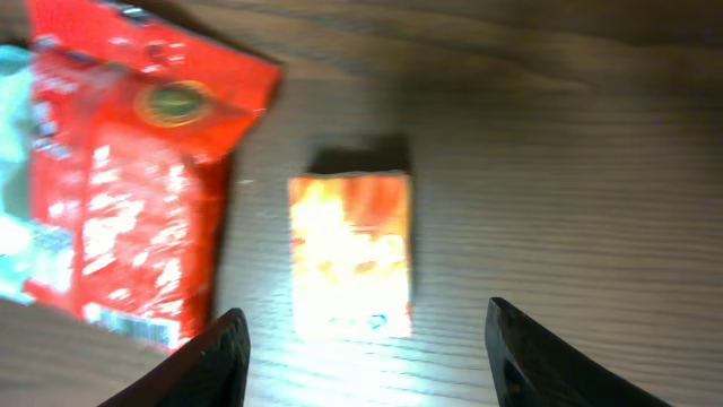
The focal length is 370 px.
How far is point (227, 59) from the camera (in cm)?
17.1
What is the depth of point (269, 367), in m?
0.199
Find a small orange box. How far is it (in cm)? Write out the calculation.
Position in the image: (350, 208)
Edge pixels: (349, 174), (353, 337)
Apparent span = sqrt((353 - 349)^2 + (337 - 174)^2) = 163 px
Real span ≈ 7.4 cm
Distance from the camera = focal length * real span / apparent span = 370 * 7.4 / 163 = 16.8 cm
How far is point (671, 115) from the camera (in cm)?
16.4
